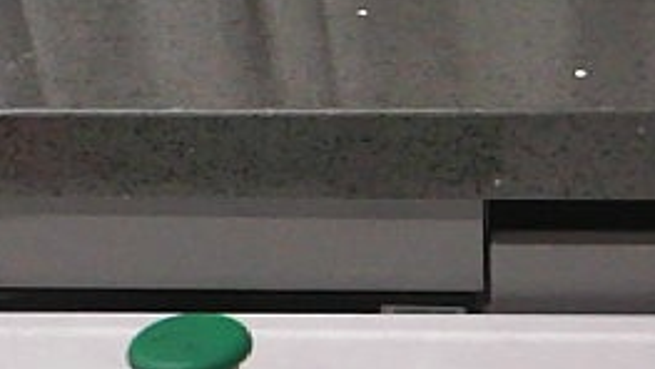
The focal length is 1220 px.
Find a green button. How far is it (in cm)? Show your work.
Pixel: (183, 352)
Edges: (130, 351), (250, 351)
Apparent size = 250 - 130 = 120 px
Actual size ≈ 3.6 cm
Distance = focal length · actual size / apparent size = 1220 · 3.6 / 120 = 36.6 cm
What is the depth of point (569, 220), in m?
0.55
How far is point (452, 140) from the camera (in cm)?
50.4
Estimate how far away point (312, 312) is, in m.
0.57
